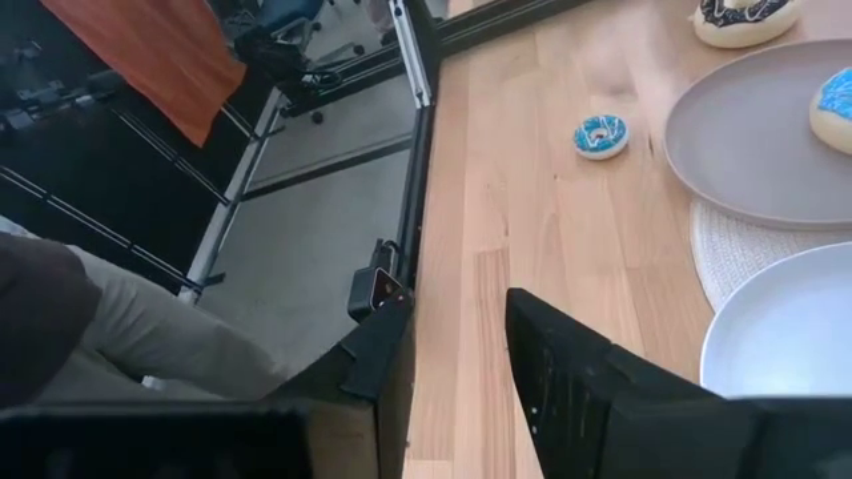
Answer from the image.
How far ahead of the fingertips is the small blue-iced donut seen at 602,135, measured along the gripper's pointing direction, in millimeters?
Approximately 322 millimeters
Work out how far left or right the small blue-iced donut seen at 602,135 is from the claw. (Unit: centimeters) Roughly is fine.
16 centimeters right
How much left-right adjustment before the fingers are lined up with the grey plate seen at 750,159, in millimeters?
249 millimeters right
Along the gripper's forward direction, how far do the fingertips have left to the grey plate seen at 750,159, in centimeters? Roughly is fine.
Approximately 25 centimeters
